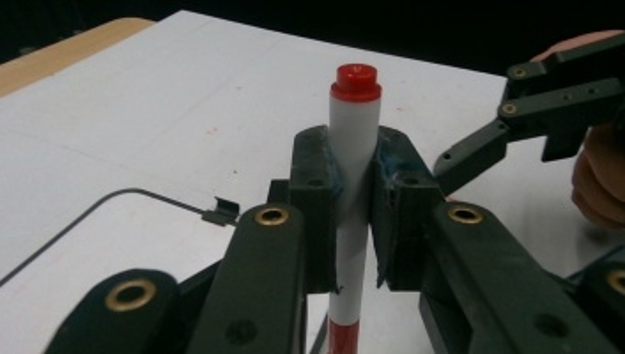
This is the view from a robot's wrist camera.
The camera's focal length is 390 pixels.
[request] Distance between the spot at pixel <622, 85> and the spot at pixel <243, 100> please
Measure in cm. Answer in JSON.
[reply] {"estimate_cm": 27.7}
[request] Distance between the spot at pixel <85, 43> and the spot at pixel <78, 4> please
Measure in cm. Answer in JSON.
[reply] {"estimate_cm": 80.4}
[request] Distance between the spot at pixel <181, 43> and the spot at pixel <516, 262> please
Measure in cm. Answer in JSON.
[reply] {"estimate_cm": 45.1}
[request] How far away does the spot at pixel <243, 100> sit from the point where this was shot? Measure in cm. Answer in JSON.
[reply] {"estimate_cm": 35.4}
